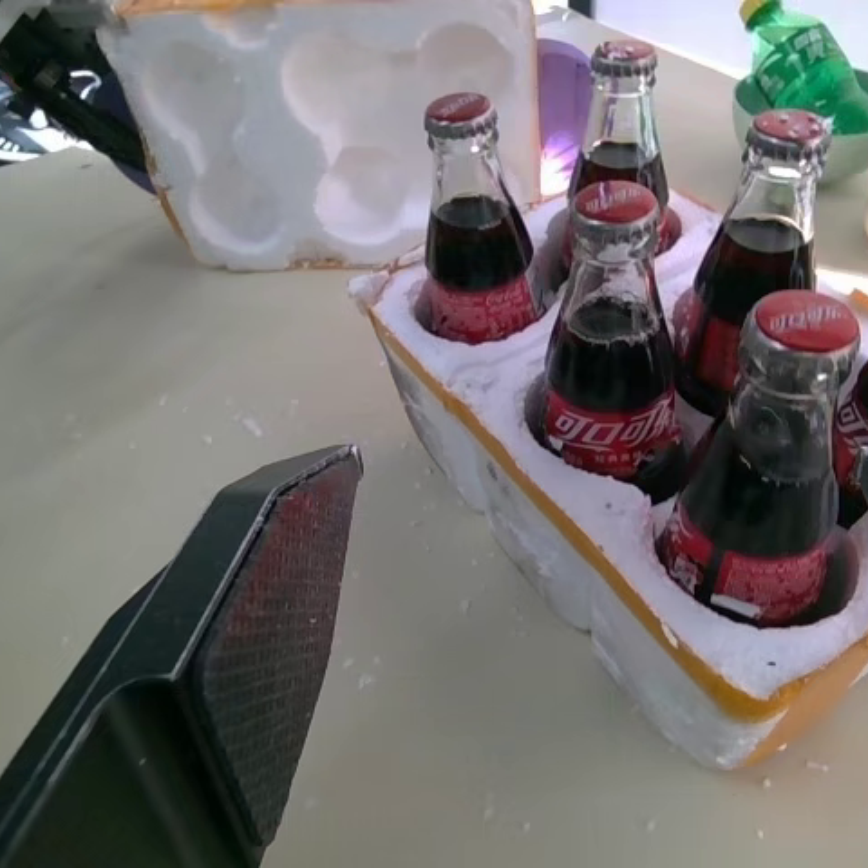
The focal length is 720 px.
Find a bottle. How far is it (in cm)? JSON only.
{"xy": [745, 543], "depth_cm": 20.0}
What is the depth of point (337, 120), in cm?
44.3
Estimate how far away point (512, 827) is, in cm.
27.1
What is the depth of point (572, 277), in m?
0.234
